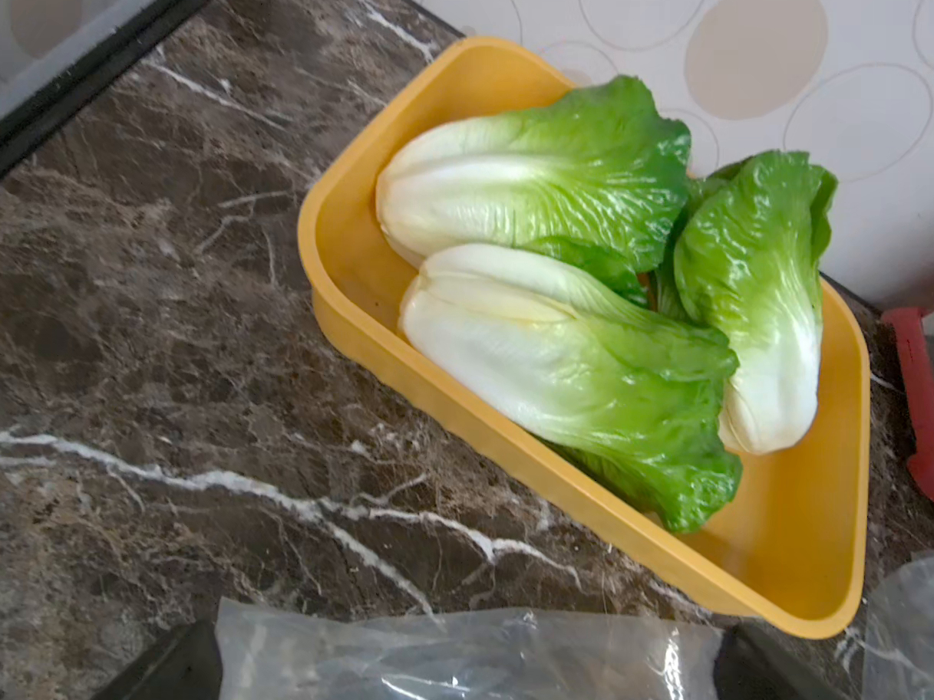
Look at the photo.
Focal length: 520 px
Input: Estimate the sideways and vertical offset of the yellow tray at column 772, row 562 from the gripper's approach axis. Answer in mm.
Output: 197 right, 166 down
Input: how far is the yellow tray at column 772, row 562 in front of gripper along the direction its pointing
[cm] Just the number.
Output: 17.6
